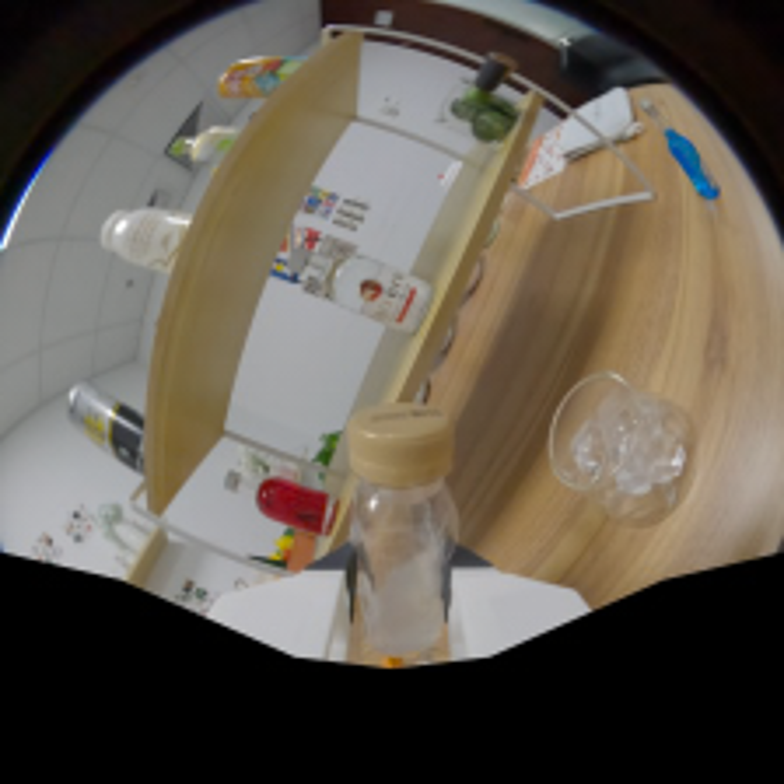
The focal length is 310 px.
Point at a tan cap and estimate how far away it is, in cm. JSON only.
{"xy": [400, 439], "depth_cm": 8.3}
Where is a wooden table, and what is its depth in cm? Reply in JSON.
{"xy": [579, 299], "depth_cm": 26.9}
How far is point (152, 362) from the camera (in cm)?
16.0
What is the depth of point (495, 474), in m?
0.319
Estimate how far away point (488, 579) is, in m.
0.083
